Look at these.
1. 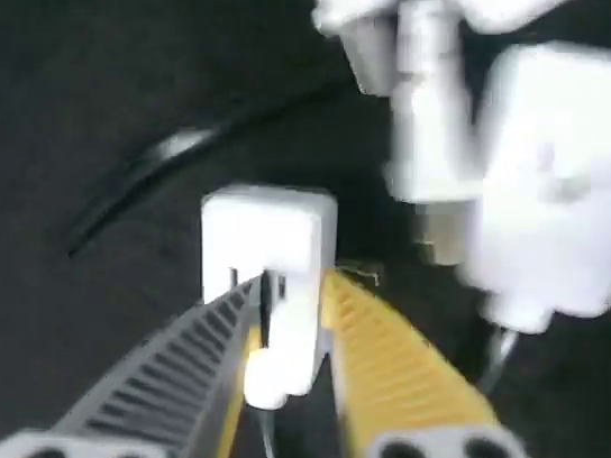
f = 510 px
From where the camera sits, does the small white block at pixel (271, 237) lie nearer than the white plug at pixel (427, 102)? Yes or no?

no

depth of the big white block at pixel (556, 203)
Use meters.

0.084 m

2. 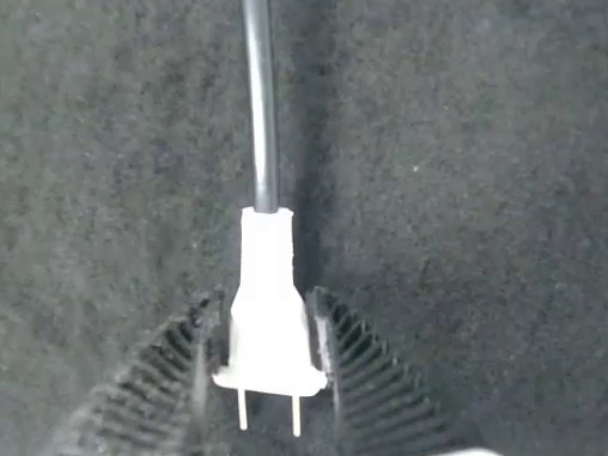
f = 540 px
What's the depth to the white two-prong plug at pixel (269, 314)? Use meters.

0.111 m

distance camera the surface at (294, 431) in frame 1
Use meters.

0.139 m

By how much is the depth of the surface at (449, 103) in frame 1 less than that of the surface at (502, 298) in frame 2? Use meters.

0.045 m

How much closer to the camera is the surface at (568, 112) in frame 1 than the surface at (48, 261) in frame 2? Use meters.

0.049 m

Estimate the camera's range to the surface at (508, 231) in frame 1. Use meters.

0.088 m

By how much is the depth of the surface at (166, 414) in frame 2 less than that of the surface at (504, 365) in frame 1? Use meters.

0.031 m

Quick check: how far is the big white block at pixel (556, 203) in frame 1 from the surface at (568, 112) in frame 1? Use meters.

0.015 m

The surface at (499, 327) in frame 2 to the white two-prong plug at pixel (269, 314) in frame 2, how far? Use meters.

0.057 m

